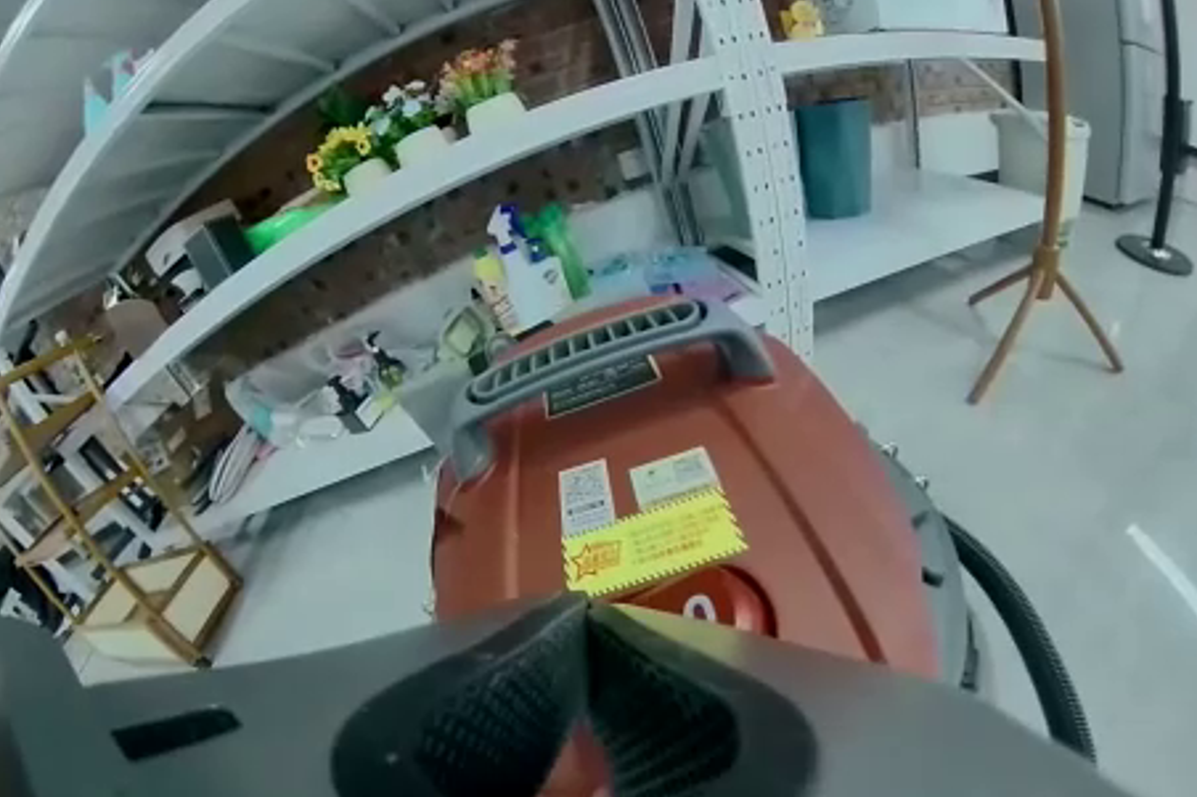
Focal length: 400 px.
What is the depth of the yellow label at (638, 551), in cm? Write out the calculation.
Physical size ≈ 6.1 cm
Edge pixels: (567, 577), (734, 516)
Size in pixels = sqrt((734 - 567)^2 + (577 - 516)^2) = 178 px
Depth = focal length * physical size / size in pixels = 400 * 6.1 / 178 = 13.7 cm
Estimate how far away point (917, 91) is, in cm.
95.9
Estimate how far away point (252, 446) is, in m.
0.98
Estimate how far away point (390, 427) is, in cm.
82.7
